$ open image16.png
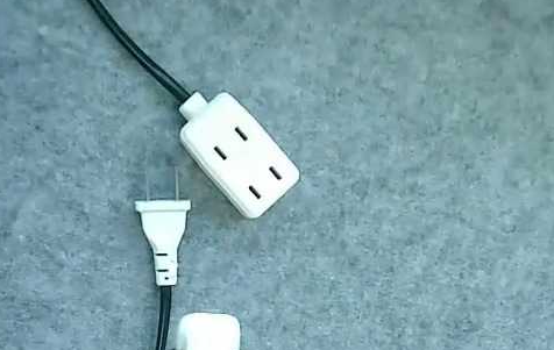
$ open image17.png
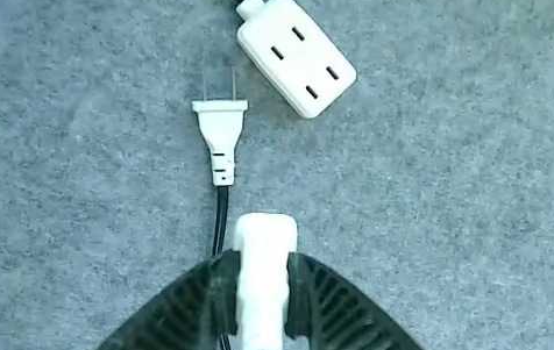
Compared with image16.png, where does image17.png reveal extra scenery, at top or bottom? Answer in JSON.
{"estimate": "bottom"}
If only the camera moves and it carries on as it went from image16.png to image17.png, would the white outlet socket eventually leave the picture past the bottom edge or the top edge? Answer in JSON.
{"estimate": "the top edge"}
